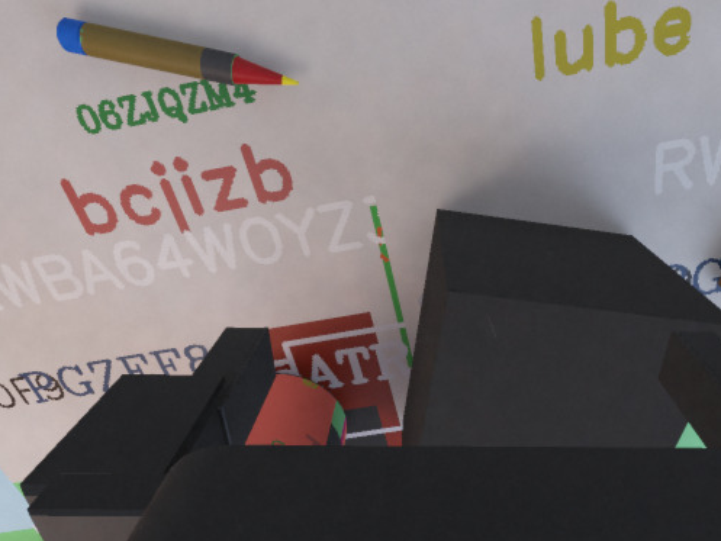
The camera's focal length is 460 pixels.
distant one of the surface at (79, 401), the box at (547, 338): The surface at (79, 401)
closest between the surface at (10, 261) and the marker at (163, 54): The marker at (163, 54)
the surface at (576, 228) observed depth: 8.4 in
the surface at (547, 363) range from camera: 5.9 in
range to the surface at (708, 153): 7.6 in
